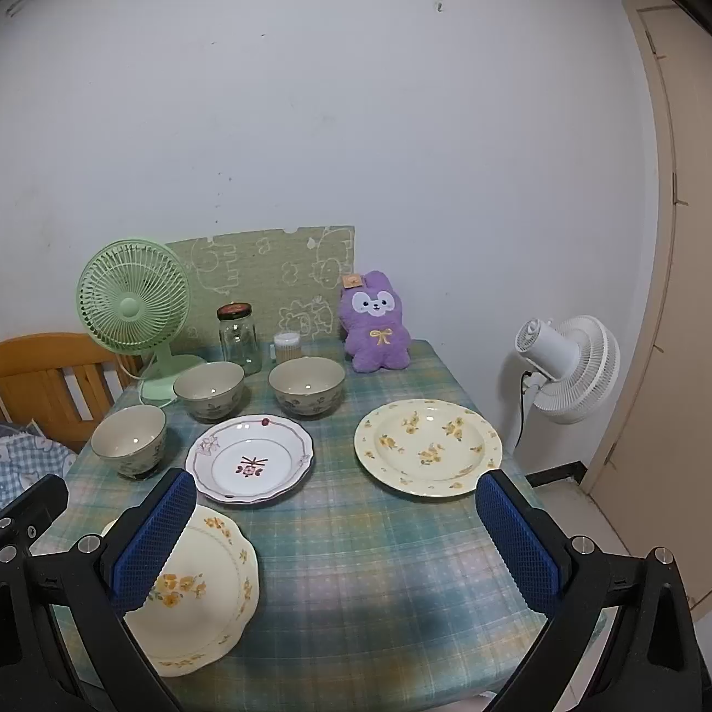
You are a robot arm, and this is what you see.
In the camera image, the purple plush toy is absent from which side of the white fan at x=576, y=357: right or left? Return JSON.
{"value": "right"}
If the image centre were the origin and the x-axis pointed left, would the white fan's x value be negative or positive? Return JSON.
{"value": "negative"}
